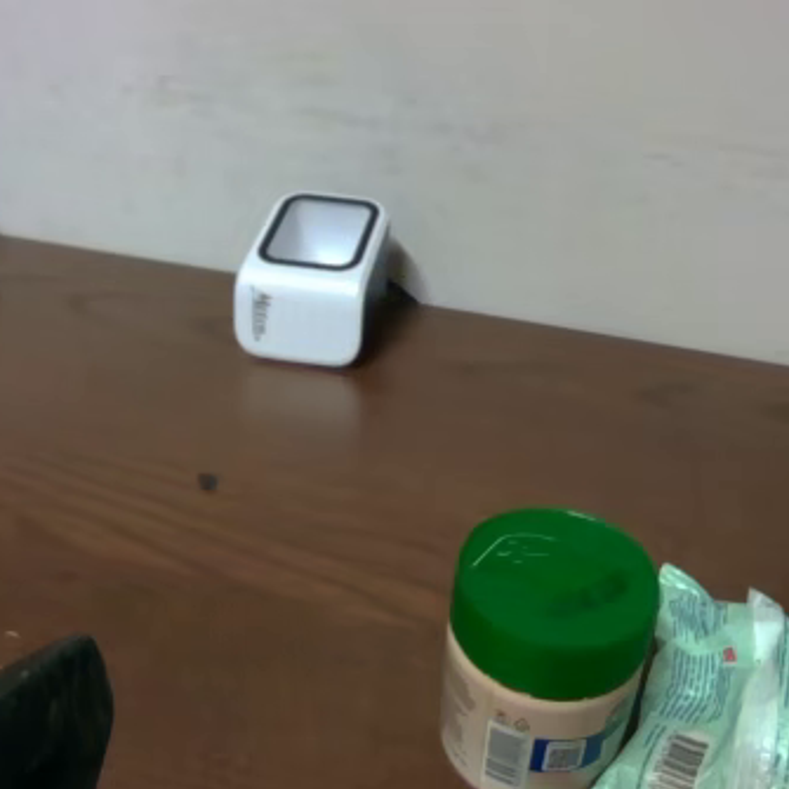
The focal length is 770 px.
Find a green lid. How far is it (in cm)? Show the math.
Position in the image: (557, 587)
Edges: (456, 584), (653, 624)
Span in the image = sqrt((653 - 456)**2 + (624 - 584)**2) = 201 px
Actual span ~ 6.0 cm
Distance from the camera = focal length * actual span / span in the image = 770 * 6.0 / 201 = 23.0 cm
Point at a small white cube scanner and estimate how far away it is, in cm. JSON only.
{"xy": [312, 279], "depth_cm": 50.3}
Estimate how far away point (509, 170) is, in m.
0.571
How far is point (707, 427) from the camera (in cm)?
49.6
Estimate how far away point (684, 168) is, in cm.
54.2
